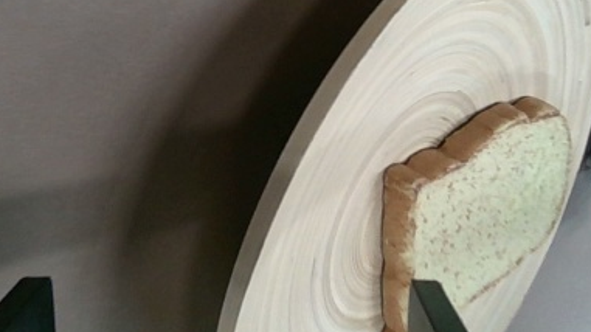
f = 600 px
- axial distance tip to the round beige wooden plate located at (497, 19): 119 millimeters
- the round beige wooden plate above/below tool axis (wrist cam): 83 millimeters up
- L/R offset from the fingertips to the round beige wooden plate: 115 millimeters to the right
